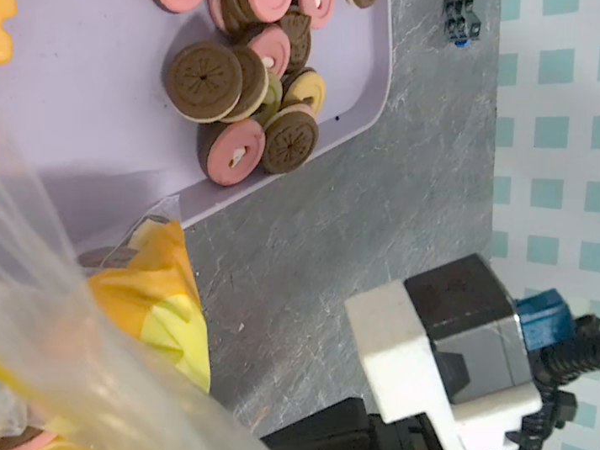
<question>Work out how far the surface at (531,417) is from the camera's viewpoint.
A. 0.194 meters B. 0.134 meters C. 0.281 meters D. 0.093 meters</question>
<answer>A. 0.194 meters</answer>
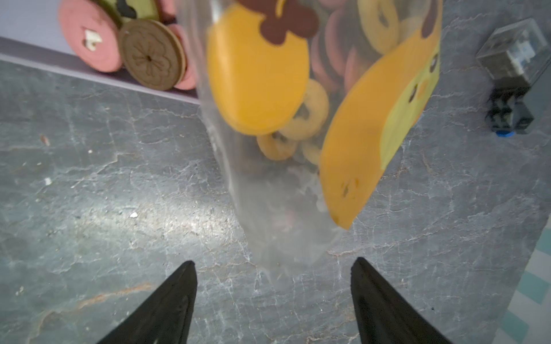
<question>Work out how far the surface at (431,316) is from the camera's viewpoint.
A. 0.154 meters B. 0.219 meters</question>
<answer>B. 0.219 meters</answer>
